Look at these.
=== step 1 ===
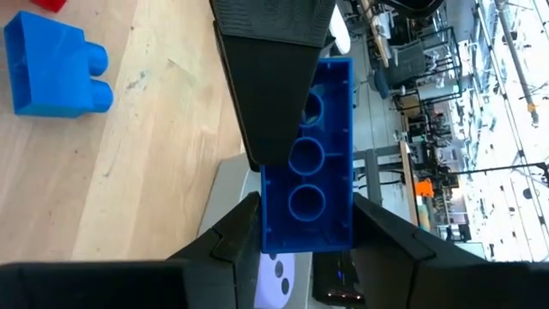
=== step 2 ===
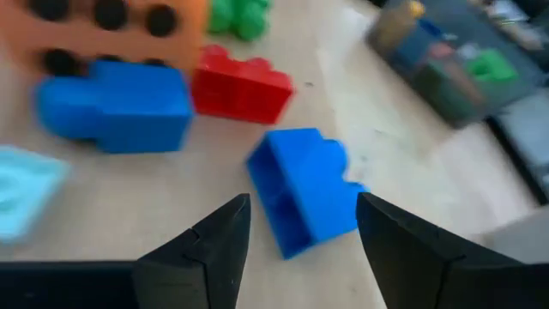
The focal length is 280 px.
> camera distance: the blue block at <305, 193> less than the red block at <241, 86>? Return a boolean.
true
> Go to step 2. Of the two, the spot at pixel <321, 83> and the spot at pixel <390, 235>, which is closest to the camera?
spot at pixel <390, 235>
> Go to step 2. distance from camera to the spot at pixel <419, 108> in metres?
0.33
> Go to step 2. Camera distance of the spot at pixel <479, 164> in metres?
0.33
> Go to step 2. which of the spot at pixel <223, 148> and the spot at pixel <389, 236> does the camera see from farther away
spot at pixel <223, 148>
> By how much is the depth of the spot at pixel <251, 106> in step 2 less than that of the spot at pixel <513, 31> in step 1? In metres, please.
3.75
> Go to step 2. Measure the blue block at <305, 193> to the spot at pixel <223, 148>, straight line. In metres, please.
0.06
